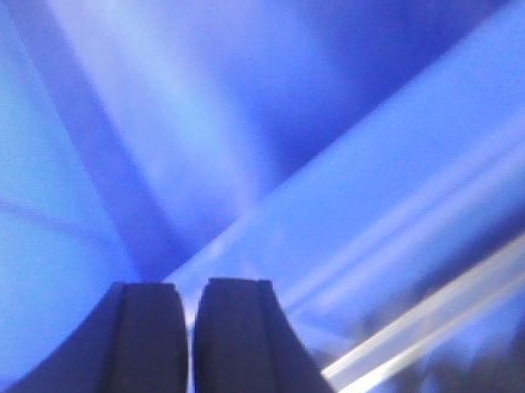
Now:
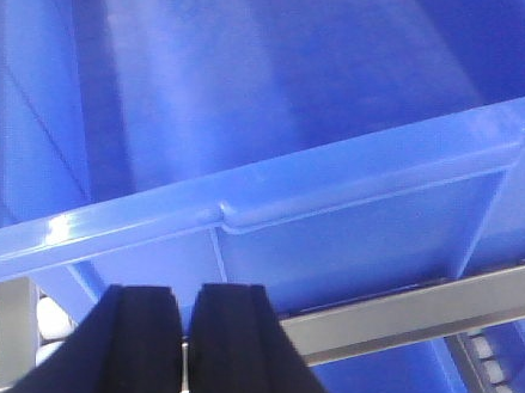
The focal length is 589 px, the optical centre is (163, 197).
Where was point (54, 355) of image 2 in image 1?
on the gripper
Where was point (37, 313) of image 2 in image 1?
out of view
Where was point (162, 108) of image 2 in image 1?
[159, 114]
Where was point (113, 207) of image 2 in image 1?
hidden
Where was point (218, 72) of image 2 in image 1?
[206, 43]
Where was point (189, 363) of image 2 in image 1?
on the gripper
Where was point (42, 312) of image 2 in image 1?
out of view
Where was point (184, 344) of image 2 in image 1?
on the gripper
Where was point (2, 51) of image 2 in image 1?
out of view
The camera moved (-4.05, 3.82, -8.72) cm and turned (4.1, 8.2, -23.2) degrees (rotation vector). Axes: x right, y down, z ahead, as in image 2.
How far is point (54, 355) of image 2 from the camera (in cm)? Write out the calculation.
Match in image 1: it moves with the camera, so can't triangulate
Depth ≈ 9.2 cm
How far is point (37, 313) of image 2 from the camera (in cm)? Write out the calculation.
Match in image 1: out of view, so can't triangulate
Depth ≈ 41.9 cm
